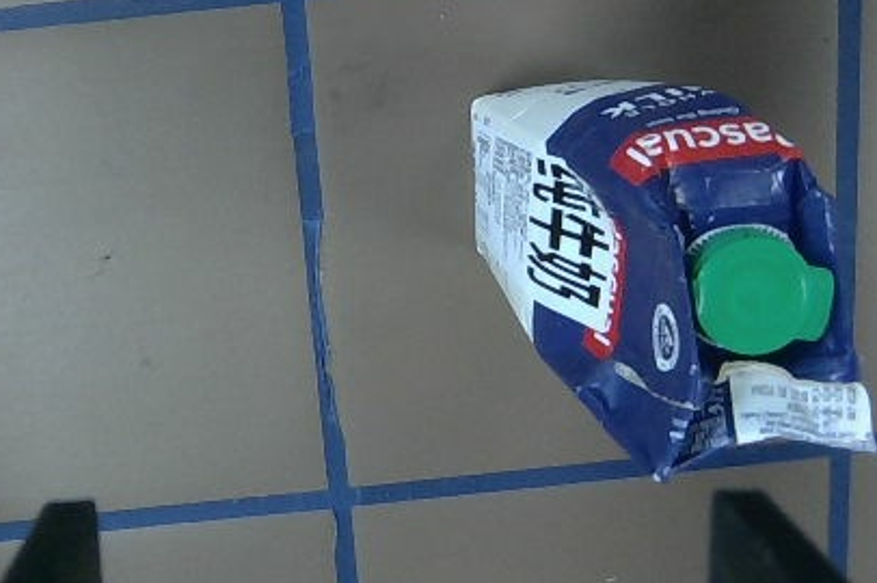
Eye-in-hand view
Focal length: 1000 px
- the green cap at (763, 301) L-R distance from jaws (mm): right 99
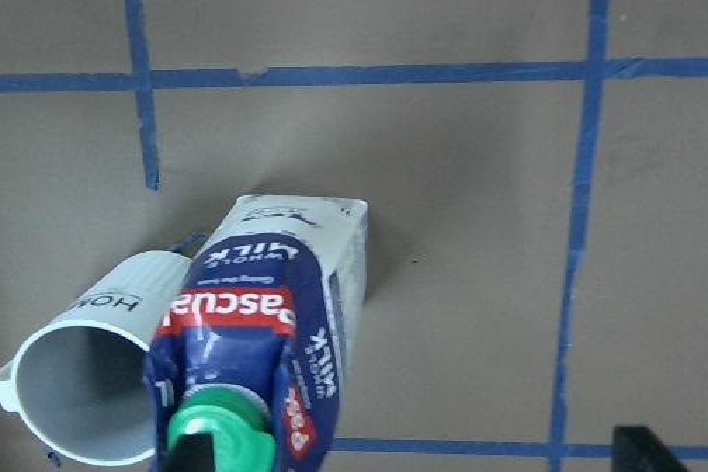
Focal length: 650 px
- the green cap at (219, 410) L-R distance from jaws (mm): left 55
